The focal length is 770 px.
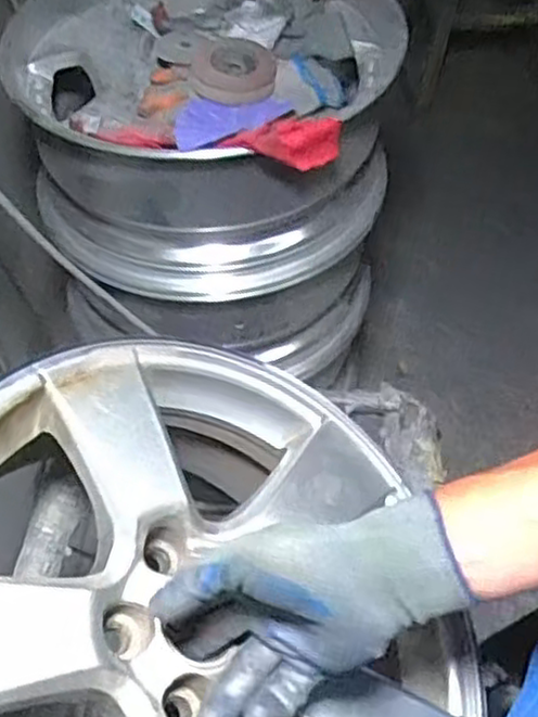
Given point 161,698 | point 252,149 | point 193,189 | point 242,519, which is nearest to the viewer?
point 161,698

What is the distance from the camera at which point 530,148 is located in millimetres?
1800

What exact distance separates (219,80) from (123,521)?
524 millimetres

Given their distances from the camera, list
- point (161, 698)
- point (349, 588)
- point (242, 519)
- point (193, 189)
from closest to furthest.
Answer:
point (349, 588) < point (161, 698) < point (242, 519) < point (193, 189)

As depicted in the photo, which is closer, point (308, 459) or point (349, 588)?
point (349, 588)

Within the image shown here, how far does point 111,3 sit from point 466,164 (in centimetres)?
92.9

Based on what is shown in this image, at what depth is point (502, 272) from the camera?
69.10 inches

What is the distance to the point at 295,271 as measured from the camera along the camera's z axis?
975 mm

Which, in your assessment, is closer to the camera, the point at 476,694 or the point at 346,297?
the point at 476,694

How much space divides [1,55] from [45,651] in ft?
2.320

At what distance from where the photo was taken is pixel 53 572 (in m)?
0.663

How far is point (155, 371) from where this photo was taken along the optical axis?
0.608 meters

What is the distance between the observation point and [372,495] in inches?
24.89

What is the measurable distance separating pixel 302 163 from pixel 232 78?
136 millimetres

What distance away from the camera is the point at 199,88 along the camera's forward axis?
82.9 cm

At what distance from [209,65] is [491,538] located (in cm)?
62.6

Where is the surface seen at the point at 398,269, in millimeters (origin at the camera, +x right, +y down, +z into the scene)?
(273, -191, 1647)

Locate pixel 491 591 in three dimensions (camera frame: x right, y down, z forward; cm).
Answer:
(11.5, 12.0, 41.7)

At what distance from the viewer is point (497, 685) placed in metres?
0.603

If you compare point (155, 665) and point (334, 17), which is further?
point (334, 17)

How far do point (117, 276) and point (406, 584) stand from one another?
0.635 m

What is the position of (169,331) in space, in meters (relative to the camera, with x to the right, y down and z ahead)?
(-0.134, -0.038, 1.021)

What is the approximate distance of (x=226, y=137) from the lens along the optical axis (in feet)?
2.583
